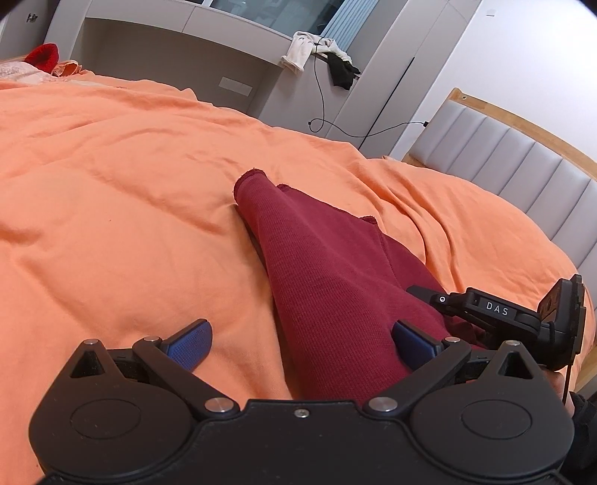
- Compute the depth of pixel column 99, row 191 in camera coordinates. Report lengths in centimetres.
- I'd say 17.1 cm.
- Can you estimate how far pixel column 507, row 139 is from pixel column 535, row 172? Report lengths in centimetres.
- Around 22.6 cm, point to point.
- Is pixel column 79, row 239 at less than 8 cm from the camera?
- No.
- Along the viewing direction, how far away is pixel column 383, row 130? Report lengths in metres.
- Looks like 1.799 m.
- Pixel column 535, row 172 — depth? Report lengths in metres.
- Maybe 0.812 m.
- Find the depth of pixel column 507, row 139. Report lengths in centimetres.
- Around 93.6 cm.
